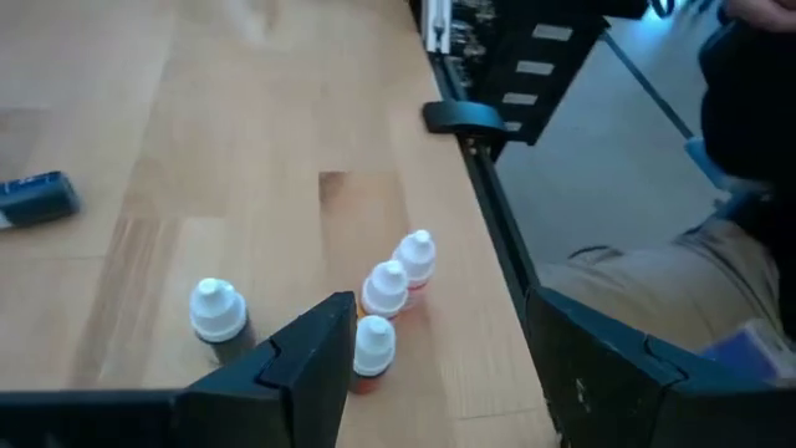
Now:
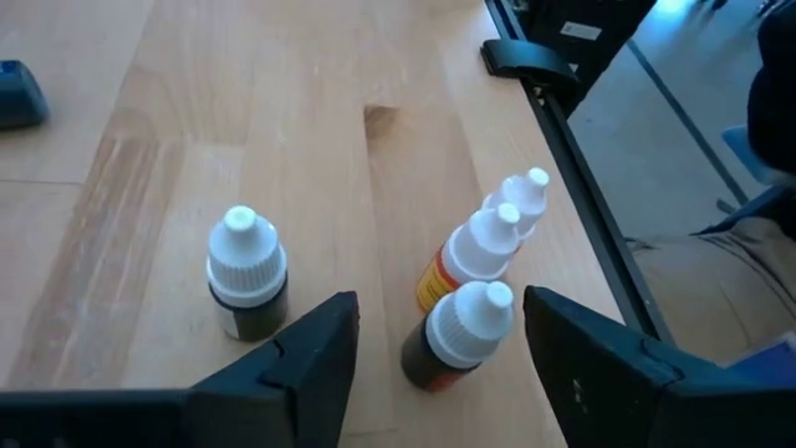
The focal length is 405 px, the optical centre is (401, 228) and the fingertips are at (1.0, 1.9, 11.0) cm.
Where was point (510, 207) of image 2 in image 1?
[395, 262]
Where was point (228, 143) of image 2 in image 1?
[212, 215]
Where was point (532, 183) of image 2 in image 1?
[417, 242]
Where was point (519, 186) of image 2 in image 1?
[409, 244]
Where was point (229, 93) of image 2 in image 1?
[213, 173]
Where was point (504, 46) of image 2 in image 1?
[442, 108]
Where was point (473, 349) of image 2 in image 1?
[370, 362]
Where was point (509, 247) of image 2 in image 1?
[399, 289]
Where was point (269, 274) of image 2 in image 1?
[232, 318]
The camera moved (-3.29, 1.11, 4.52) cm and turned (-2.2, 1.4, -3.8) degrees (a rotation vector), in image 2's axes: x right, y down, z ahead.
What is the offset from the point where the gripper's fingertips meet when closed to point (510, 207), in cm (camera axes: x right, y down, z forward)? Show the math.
In image 1: (395, 262)
Lens distortion: small
Without the rotation = (395, 262) rotated by (2.2, -1.4, 3.8) degrees = (383, 246)
Shift in x = 383 - 510 = -127 px
Pixels from centre = 383 - 401 = -18 px
Depth = (focal length * move right - pixels from centre * move ahead) / shift = (405 * (-3.29) - (-18) * 4.52) / (-127) = (-1332.45 - (-81.36)) / (-127) = -1251.09 / (-127) = 9.9 cm
Right of the camera = (x - centre x) * depth / focal length = (510 - 401) * 9.9 / 405 = 2.7 cm
Down from the camera = (y - centre y) * depth / focal length = (207 - 228) * 9.9 / 405 = -0.5 cm
From the fingertips = (right, down, depth) - fingertips = (2.7, -0.5, 9.9) - (1.0, 1.9, 11.0) = (1.7, -2.4, -1.1) cm
Would the fingertips close on that exact spot? no
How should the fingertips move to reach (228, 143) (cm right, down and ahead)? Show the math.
In image 1: (212, 215)
Lens distortion: small
Without the rotation = (212, 215) rotated by (2.2, -1.4, 3.8) degrees = (201, 186)
Shift in y = 186 - 143 = 43 px
Pixels from centre = 186 - 228 = -42 px
Depth = (focal length * move down - pixels from centre * move ahead) / shift = (405 * 1.11 - (-42) * 4.52) / 43 = (449.55 - (-189.84)) / 43 = 639.39 / 43 = 14.9 cm
Right of the camera = (x - centre x) * depth / focal length = (228 - 401) * 14.9 / 405 = -6.4 cm
Down from the camera = (y - centre y) * depth / focal length = (143 - 228) * 14.9 / 405 = -3.1 cm
From the fingertips = (right, down, depth) - fingertips = (-6.4, -3.1, 14.9) - (1.0, 1.9, 11.0) = (-7.4, -5.0, 3.9) cm
Would the fingertips close on that exact spot? no
